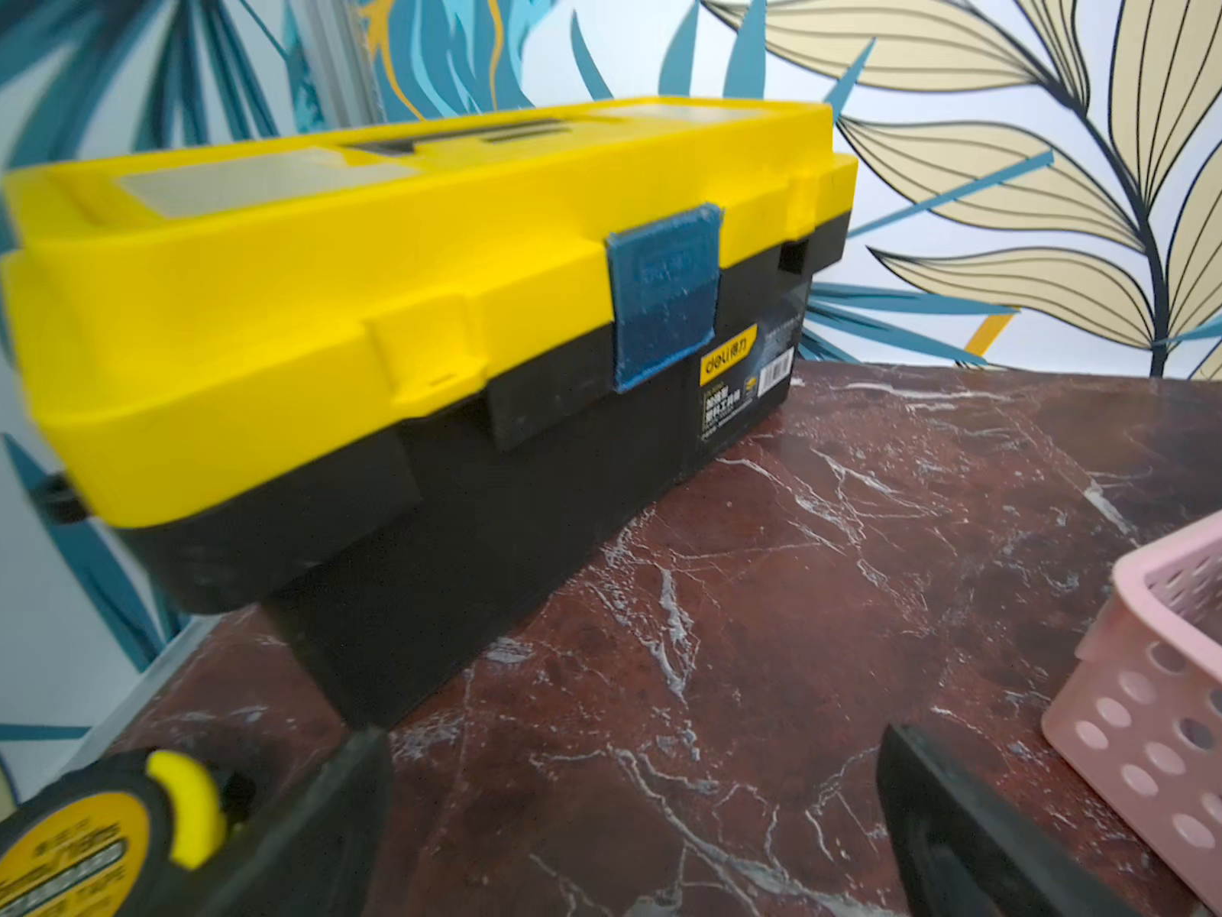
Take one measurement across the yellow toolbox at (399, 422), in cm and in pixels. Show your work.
True size ≈ 33.5 cm
Opposite edges: (63, 461), (785, 379)
Size in pixels = sqrt((785 - 63)^2 + (461 - 379)^2) = 727 px
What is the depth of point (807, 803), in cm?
18.7
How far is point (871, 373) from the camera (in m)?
0.427
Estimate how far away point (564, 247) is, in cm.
17.1
